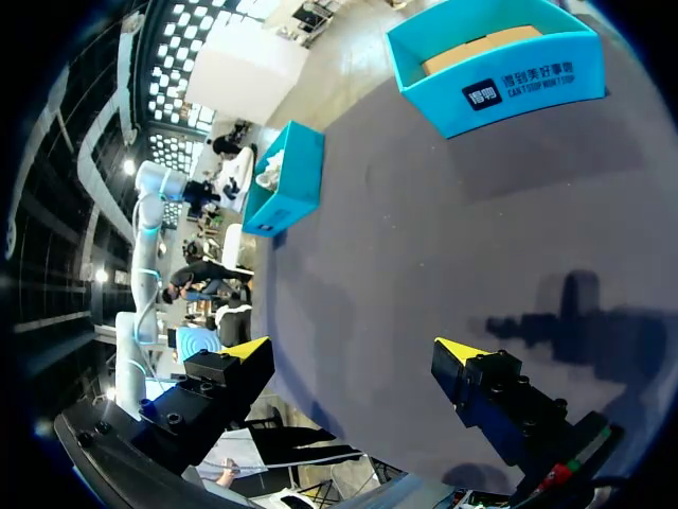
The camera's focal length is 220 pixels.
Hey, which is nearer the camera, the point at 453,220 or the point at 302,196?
point at 453,220
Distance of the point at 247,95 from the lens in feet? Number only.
13.5
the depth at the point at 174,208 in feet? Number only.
19.8
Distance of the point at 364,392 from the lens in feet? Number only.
1.4
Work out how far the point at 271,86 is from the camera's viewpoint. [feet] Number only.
13.2
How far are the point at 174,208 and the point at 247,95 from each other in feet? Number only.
16.0
